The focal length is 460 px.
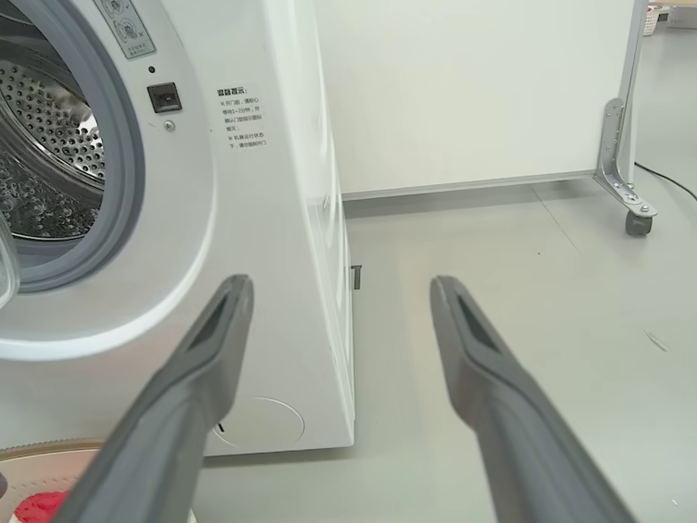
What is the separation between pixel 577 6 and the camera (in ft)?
2.473

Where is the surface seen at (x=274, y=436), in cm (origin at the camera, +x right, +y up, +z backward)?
(-8.2, -19.2, -50.0)

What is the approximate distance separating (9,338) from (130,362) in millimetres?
127

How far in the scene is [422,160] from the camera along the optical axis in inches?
36.45

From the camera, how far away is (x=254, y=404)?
469mm

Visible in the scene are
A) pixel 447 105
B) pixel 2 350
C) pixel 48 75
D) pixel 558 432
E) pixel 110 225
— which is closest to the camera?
pixel 558 432

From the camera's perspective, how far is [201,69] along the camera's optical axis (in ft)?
0.927

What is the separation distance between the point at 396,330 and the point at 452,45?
0.502 metres

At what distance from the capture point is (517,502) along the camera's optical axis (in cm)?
6.1

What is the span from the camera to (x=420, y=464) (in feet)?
1.725

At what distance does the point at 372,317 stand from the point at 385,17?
50.5 cm

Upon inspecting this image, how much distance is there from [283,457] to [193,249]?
0.299 metres

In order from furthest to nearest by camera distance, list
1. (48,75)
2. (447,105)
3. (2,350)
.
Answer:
(447,105), (48,75), (2,350)

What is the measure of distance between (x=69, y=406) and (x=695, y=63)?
2.213 metres

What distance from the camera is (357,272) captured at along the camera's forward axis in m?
0.841

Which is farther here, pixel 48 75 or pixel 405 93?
pixel 405 93

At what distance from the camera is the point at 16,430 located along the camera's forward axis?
1.604 ft

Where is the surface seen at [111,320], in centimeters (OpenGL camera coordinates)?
(-22.5, -5.7, -42.0)

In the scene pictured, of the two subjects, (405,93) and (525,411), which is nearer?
(525,411)

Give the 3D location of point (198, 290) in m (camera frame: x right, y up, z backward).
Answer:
(-0.127, -0.025, -0.379)

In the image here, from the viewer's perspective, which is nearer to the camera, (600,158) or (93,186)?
(93,186)

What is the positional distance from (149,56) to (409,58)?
0.607 m

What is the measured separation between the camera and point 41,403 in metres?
0.461
